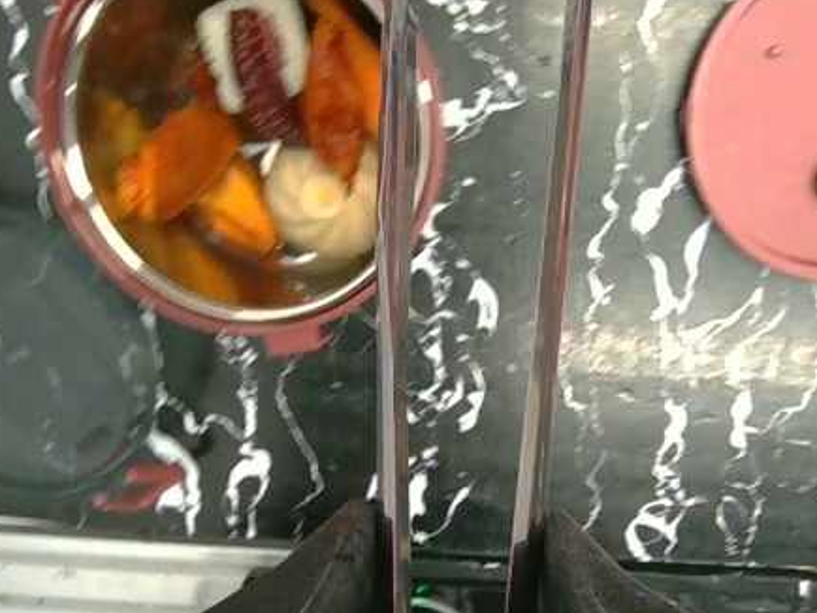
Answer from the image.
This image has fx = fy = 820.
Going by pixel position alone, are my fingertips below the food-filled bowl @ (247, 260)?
yes
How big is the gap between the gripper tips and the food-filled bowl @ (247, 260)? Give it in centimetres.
26.9 centimetres
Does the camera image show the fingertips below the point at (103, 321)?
yes
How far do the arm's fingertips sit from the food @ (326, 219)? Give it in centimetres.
23.0 centimetres
